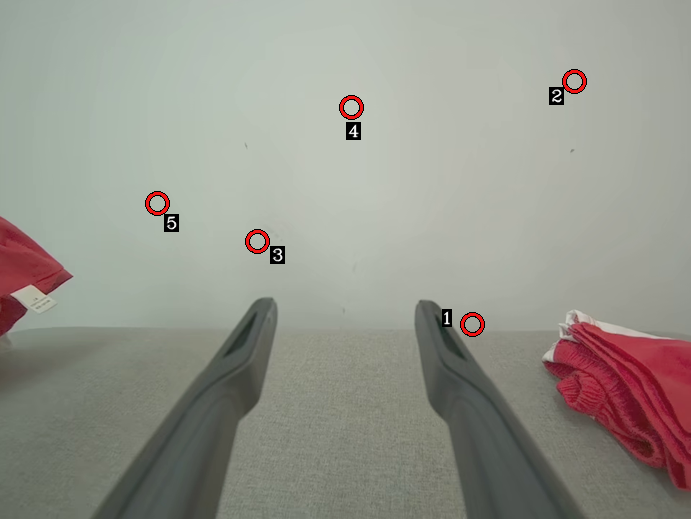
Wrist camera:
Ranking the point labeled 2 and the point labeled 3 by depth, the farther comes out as the point labeled 3.
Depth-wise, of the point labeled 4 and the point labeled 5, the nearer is the point labeled 4.
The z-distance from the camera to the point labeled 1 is 68.6 centimeters.
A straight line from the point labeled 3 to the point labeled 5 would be 21.3 centimeters long.
